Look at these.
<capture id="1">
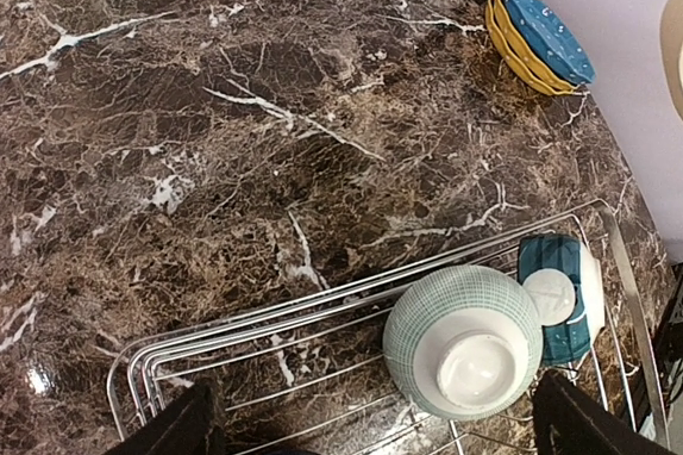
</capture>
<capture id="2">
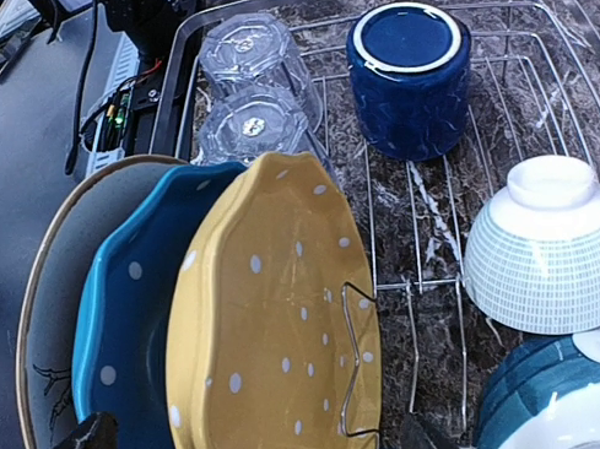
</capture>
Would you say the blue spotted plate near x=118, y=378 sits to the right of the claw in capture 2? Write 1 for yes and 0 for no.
0
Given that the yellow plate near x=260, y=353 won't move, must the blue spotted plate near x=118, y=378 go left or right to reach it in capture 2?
Right
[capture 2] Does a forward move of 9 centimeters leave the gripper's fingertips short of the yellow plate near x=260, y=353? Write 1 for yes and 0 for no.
0
